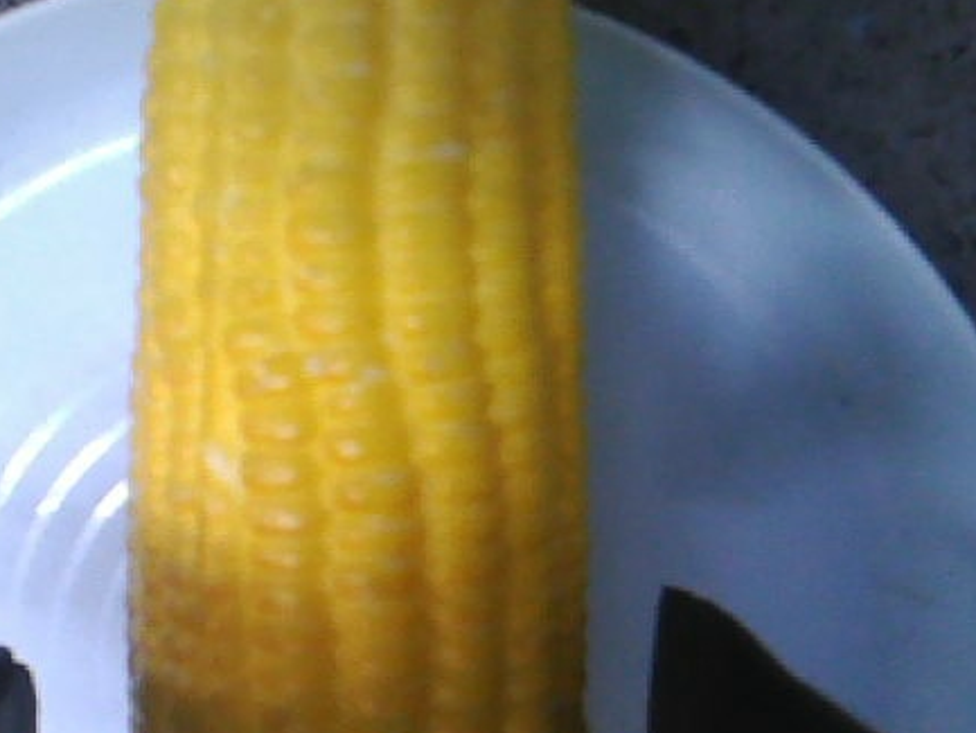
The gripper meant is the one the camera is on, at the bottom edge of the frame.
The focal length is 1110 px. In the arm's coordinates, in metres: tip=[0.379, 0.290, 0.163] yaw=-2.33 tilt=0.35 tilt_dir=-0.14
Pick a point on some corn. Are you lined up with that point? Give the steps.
Corn: at (359, 486)
Going straight down, the gripper lands at: (356, 720)
Gap right in the image ≈ 0.005 m
Gap up in the image ≈ 0.027 m
Image right, in the arm's axes = (cos(yaw), sin(yaw)) = (cos(-2.33), sin(-2.33)) = (-0.688, -0.725)
Image up, in the arm's axes = (-sin(yaw), cos(yaw)) = (0.725, -0.688)
Move = gap right × image right + gap up × image up = 0.005 × (-0.688, -0.725) + 0.027 × (0.725, -0.688) = (0.016, -0.022) m
New position = tip + move = (0.379, 0.290) + (0.016, -0.022) = (0.395, 0.268) m
Length of the move = √(0.016² + (-0.022)²) = 0.027 m
Lined up (within 0.02 m)? 0.027 ≥ 0.02, so no
